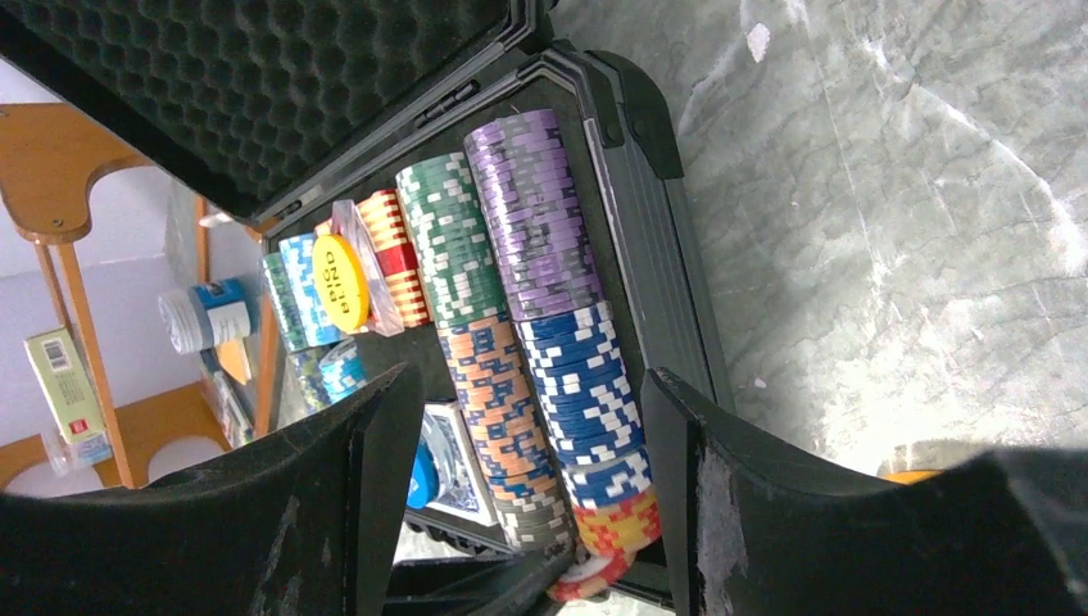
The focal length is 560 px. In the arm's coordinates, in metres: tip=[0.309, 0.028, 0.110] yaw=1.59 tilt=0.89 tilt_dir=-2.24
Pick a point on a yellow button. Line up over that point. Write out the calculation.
Yellow button: at (338, 270)
Going straight down, the gripper lands at: (657, 317)
Error right in the picture ~ -0.163 m
Error up in the picture ~ -0.010 m, after correcting for the viewing angle (in raw pixels, the point is above the landing spot)
Picture right, in the arm's axes = (cos(yaw), sin(yaw)) = (cos(1.59), sin(1.59)) = (-0.019, 1.000)
Picture up, in the arm's axes = (-sin(yaw), cos(yaw)) = (-1.000, -0.019)
Move = error right * picture right + error up * picture up = -0.163 * (-0.019, 1.000) + (-0.010) * (-1.000, -0.019) = (0.013, -0.163) m
Target = tip + move = (0.309, 0.028) + (0.013, -0.163) = (0.322, -0.135) m
Length of the move = sqrt(0.013**2 + (-0.163)**2) = 0.164 m
Already lined up (within 0.02 m)? 0.164 >= 0.02, so no
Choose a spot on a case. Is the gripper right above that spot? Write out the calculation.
Case: at (285, 96)
Going straight down, the gripper lands at: (657, 317)
Error right in the picture ~ -0.218 m
Error up in the picture ~ 0.071 m
Picture right, in the arm's axes = (cos(yaw), sin(yaw)) = (cos(1.59), sin(1.59)) = (-0.019, 1.000)
Picture up, in the arm's axes = (-sin(yaw), cos(yaw)) = (-1.000, -0.019)
Move = error right * picture right + error up * picture up = -0.218 * (-0.019, 1.000) + 0.071 * (-1.000, -0.019) = (-0.067, -0.219) m
Target = tip + move = (0.309, 0.028) + (-0.067, -0.219) = (0.242, -0.191) m
Length of the move = sqrt((-0.067)**2 + (-0.219)**2) = 0.229 m
Lined up (within 0.02 m)? 0.229 >= 0.02, so no
